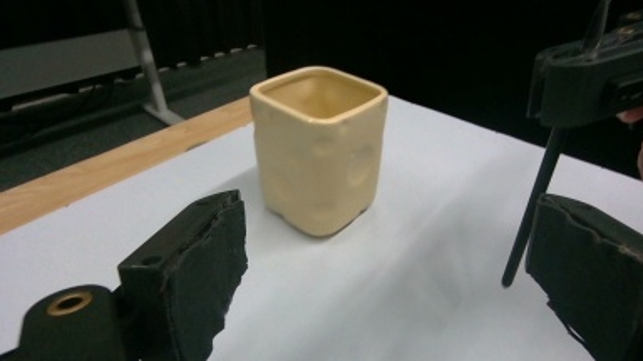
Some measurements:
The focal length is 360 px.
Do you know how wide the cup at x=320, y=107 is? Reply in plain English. The true width of the cup at x=320, y=107 is 9.6 centimetres.
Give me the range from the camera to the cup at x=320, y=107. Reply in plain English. From the lens, the cup at x=320, y=107 is about 32.2 centimetres away.
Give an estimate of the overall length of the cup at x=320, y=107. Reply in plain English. At its longest, the cup at x=320, y=107 measures roughly 13.7 centimetres.
